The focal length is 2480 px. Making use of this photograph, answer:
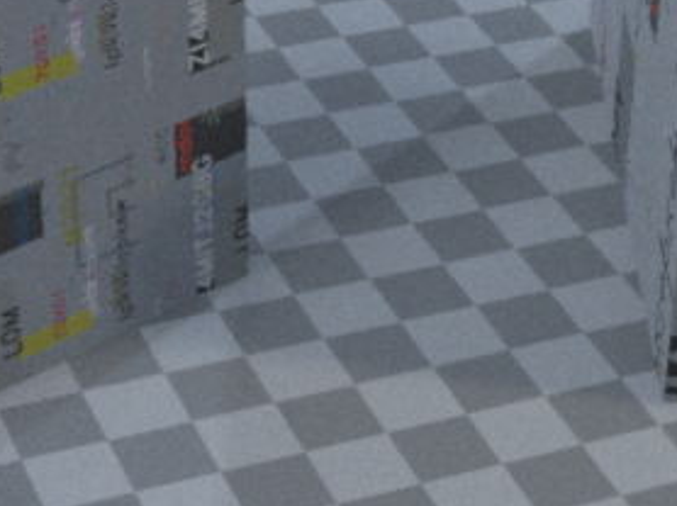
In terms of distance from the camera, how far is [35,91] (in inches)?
18.65

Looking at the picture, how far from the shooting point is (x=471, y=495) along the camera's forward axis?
47.6 centimetres

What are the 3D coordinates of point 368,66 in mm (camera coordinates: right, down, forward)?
(8, -46, 617)

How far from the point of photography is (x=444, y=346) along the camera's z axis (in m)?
0.517

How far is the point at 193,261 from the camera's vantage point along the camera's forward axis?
523mm

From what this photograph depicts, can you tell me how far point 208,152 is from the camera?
51.2 cm

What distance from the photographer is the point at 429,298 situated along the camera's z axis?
1.745 ft

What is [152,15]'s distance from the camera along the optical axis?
0.486m

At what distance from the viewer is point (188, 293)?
0.527 meters

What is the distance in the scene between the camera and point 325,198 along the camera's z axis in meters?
0.565
